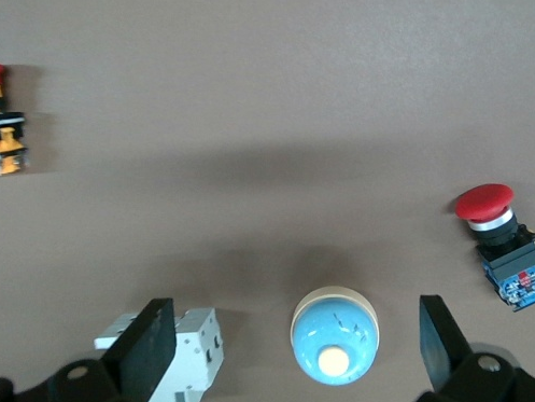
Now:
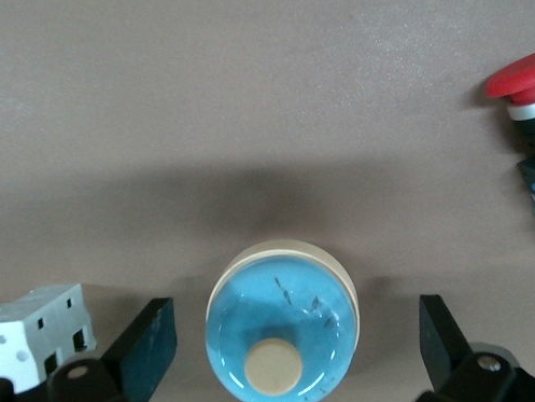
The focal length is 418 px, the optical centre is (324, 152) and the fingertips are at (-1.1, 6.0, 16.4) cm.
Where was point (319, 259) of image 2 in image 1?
[356, 300]
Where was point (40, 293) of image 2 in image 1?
[195, 314]
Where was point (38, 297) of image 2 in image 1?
[196, 317]
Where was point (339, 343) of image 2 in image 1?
[368, 348]
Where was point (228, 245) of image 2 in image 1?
[302, 288]
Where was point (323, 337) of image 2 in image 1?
[360, 346]
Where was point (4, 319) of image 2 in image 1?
[188, 330]
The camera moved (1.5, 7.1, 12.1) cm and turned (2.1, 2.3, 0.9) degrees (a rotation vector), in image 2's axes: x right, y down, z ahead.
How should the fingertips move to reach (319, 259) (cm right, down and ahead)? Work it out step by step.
In image 1: (356, 300)
Lens distortion: small
With the camera's turn undone = (356, 300) rotated by (-2.1, -2.3, -0.9) degrees = (342, 317)
Parallax in y = 317 - 259 = 58 px
Pixels from centre = 317 - 152 = 165 px
Depth = (focal length * move down - pixels from centre * move ahead) / parallax = (418 * 7.1 - 165 * 12.1) / 58 = (2967.8 - 1996.5) / 58 = 971.3 / 58 = 16.7 cm
Right of the camera = (x - centre x) * depth / focal length = (319 - 324) * 16.7 / 418 = -0.2 cm
Down from the camera = (y - centre y) * depth / focal length = (259 - 152) * 16.7 / 418 = 4.3 cm
From the fingertips = (right, down, depth) - fingertips = (-0.2, 4.3, 16.7) - (-1.1, 6.0, 16.4) = (0.9, -1.7, 0.3) cm
Would the fingertips close on that exact spot? maybe
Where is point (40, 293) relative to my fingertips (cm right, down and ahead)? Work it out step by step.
In image 1: (195, 314)
Lens distortion: small
With the camera's turn undone = (195, 314) rotated by (-2.1, -2.3, -0.9) degrees = (177, 336)
Parallax in x = 177 - 40 = 137 px
Pixels from centre = 177 - 324 = -147 px
Depth = (focal length * move right - pixels from centre * move ahead) / parallax = (418 * 1.5 - (-147) * 12.1) / 137 = (627 - (-1778.7)) / 137 = 2405.7 / 137 = 17.6 cm
Right of the camera ~ -12.1 cm
Down from the camera ~ 6.0 cm
From the fingertips = (right, down, depth) - fingertips = (-12.1, 6.0, 17.6) - (-1.1, 6.0, 16.4) = (-11.0, 0.0, 1.2) cm
Would the fingertips close on that exact spot? no
